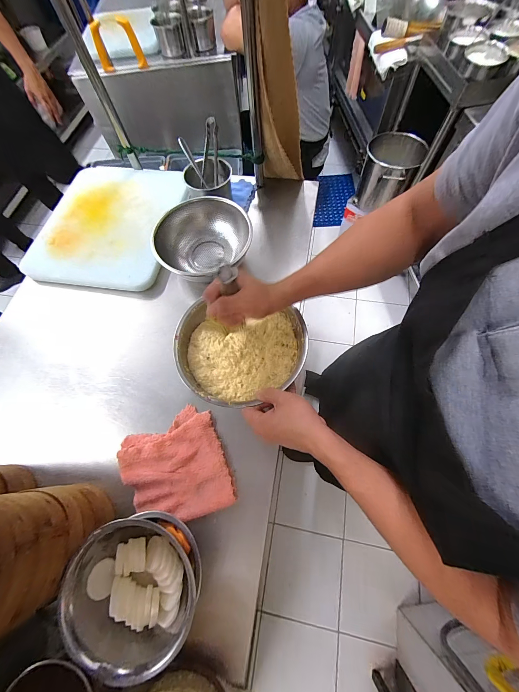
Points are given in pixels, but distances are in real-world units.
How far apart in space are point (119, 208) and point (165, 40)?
85.5 cm

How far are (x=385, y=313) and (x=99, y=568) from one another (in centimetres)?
144.8

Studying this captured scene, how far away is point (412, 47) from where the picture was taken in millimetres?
1013

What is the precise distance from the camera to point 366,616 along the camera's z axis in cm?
103.9

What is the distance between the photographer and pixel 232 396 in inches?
16.74

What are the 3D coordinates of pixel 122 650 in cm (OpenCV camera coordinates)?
(-17.1, 38.0, 32.5)

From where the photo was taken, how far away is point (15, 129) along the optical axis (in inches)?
49.65

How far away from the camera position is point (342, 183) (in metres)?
1.920

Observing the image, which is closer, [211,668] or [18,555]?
[18,555]

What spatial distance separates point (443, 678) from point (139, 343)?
1.299 meters

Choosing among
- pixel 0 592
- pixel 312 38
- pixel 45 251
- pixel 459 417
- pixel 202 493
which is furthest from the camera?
pixel 312 38

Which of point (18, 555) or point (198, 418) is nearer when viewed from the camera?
point (18, 555)

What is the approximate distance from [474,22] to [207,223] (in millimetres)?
1154

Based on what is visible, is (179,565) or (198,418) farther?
(198,418)

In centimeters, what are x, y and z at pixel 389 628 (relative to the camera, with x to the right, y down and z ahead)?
(50.3, 109.4, 100.9)

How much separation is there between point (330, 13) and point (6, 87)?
6.050ft

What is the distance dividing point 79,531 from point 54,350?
412 mm

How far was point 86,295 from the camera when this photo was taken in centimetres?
65.7

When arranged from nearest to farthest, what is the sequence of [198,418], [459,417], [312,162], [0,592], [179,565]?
[459,417], [0,592], [179,565], [198,418], [312,162]

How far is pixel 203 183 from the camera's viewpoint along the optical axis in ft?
2.162

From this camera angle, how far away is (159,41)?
99.3 centimetres

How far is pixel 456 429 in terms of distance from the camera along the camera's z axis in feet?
0.692

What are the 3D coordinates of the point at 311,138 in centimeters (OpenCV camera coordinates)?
(26.4, -106.2, 133.5)
